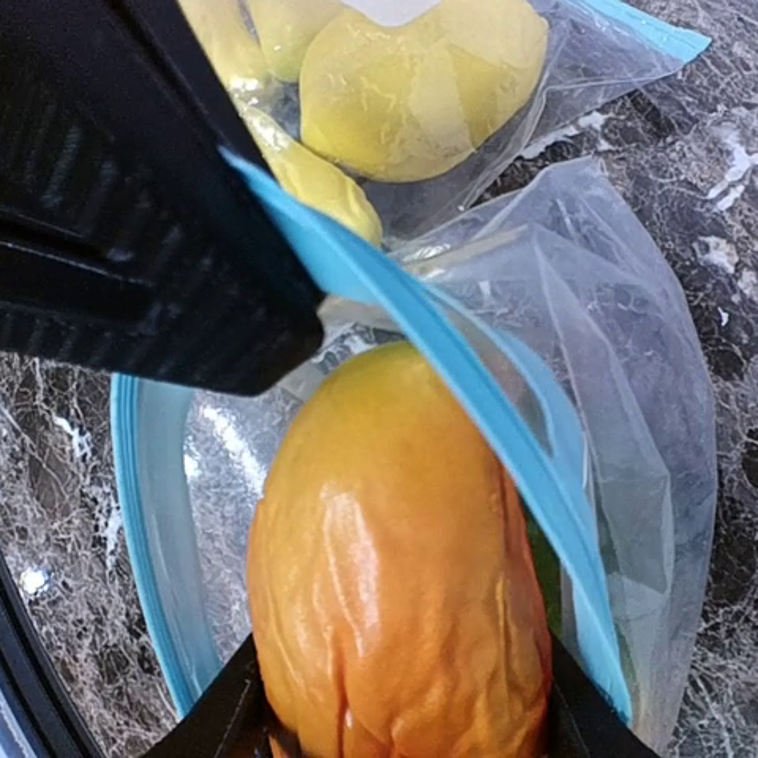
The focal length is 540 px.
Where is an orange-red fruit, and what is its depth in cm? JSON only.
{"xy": [394, 570], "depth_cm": 5.6}
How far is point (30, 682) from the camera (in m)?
0.198
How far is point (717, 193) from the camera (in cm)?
16.2
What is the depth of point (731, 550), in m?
0.144
